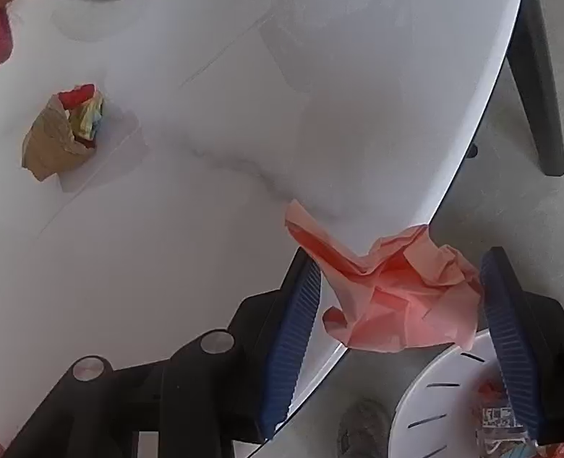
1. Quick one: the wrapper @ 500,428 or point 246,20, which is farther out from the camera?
The wrapper @ 500,428, it's more distant.
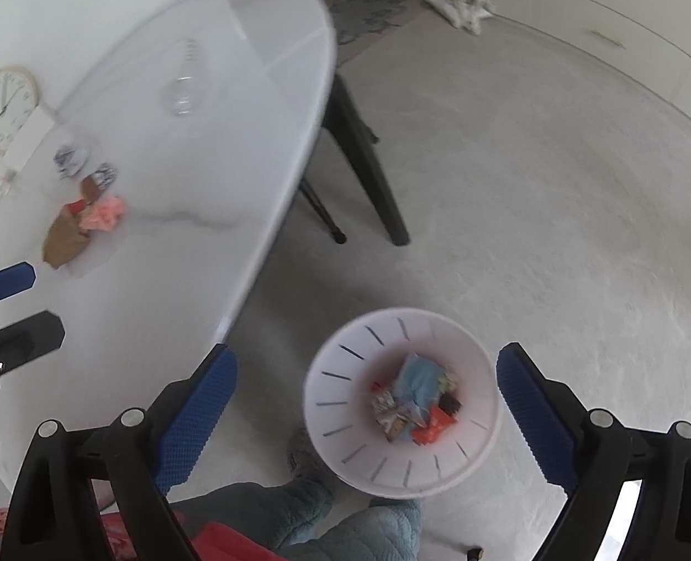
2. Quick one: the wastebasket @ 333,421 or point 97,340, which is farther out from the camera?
The wastebasket @ 333,421, it's more distant.
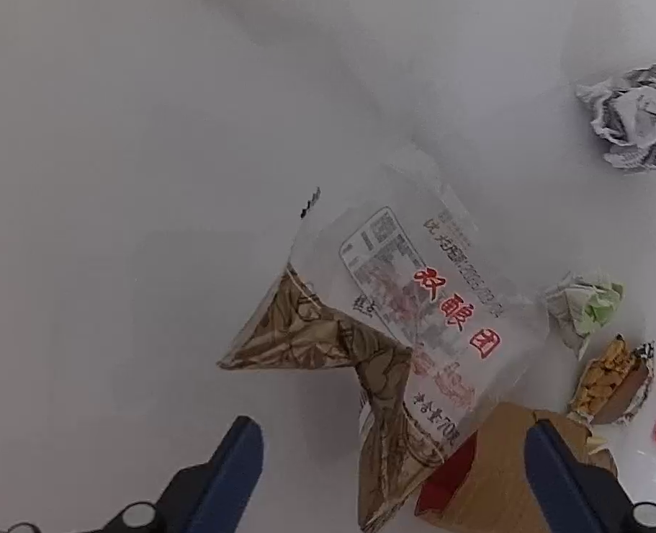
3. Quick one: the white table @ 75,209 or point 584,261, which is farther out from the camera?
Point 584,261, it's more distant.
